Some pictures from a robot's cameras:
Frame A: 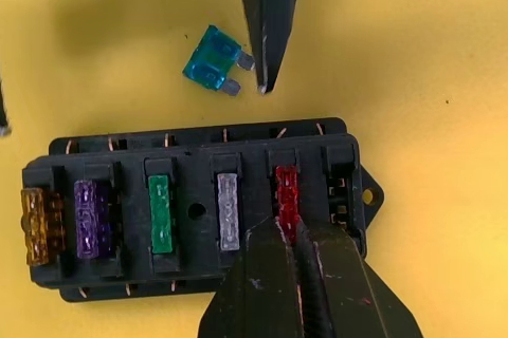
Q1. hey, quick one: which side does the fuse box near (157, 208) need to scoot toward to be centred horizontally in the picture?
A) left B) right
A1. B) right

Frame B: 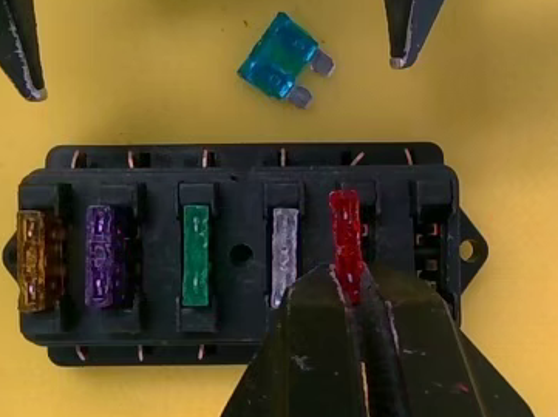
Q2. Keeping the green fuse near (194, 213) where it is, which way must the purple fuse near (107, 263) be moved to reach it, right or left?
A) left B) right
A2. B) right

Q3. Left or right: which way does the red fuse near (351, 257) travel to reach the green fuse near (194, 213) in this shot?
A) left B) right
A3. A) left

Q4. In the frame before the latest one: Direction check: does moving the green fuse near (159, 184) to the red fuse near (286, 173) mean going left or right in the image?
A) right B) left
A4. A) right

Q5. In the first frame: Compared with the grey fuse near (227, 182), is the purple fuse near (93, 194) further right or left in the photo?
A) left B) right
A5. A) left

